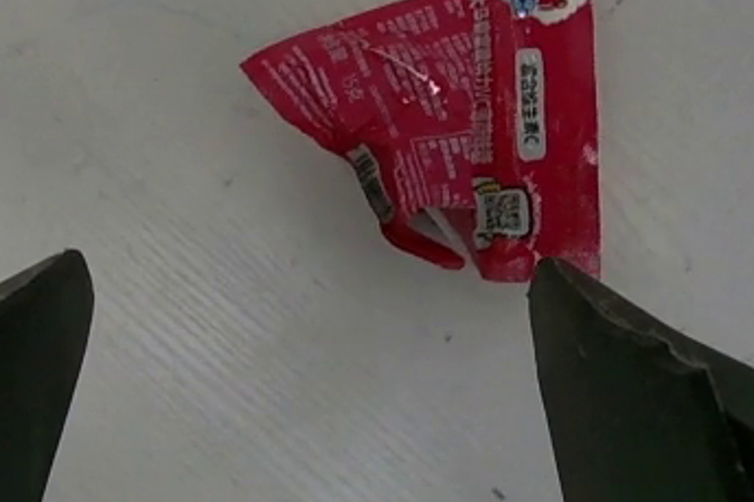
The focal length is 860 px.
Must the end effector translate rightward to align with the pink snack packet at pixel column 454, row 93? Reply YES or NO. YES
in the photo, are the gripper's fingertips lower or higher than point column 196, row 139 lower
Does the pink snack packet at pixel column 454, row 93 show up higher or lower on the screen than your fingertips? higher
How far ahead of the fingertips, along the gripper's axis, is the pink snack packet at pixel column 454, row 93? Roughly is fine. approximately 9cm
